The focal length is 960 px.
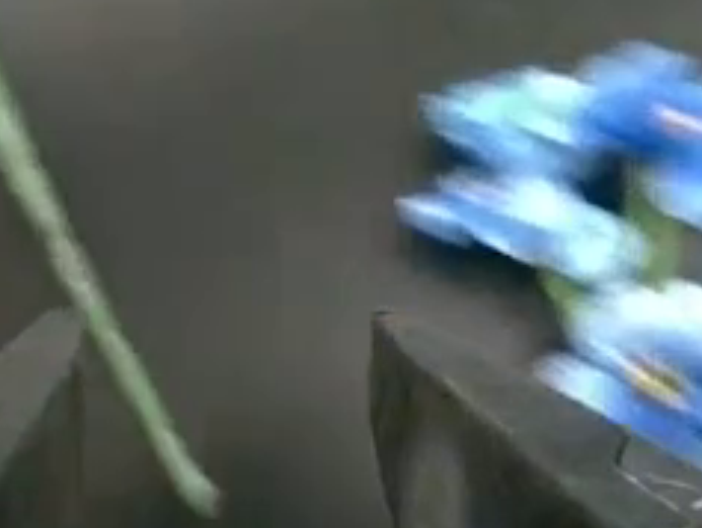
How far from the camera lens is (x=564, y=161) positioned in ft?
0.567

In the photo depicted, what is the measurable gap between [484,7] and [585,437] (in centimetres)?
13.9

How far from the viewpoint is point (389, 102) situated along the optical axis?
19.6cm

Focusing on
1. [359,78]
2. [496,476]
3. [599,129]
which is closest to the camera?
[496,476]

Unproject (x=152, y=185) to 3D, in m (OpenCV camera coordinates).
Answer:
(-0.040, -0.016, 0.188)

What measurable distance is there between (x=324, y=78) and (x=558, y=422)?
126mm

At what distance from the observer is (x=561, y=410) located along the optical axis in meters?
0.085

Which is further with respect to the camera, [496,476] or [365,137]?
[365,137]

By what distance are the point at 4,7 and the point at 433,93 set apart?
0.302 feet

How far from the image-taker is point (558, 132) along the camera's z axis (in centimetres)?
17.3

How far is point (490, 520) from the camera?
0.082 meters

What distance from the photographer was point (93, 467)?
17.6cm

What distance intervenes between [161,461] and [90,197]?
0.174ft

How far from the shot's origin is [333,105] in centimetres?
19.5

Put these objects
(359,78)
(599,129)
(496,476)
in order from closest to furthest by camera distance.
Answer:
(496,476) → (599,129) → (359,78)

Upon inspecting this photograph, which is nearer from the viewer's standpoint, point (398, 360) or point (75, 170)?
point (398, 360)

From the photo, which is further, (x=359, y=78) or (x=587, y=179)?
(x=359, y=78)

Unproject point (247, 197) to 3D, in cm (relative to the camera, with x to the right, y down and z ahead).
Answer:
(-2.1, -1.3, 18.9)

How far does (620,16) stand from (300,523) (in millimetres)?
118

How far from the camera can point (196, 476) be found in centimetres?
17.8

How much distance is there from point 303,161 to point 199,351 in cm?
4.3

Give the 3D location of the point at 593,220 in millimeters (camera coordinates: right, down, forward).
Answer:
(38, -7, 169)

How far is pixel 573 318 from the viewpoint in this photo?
0.589ft
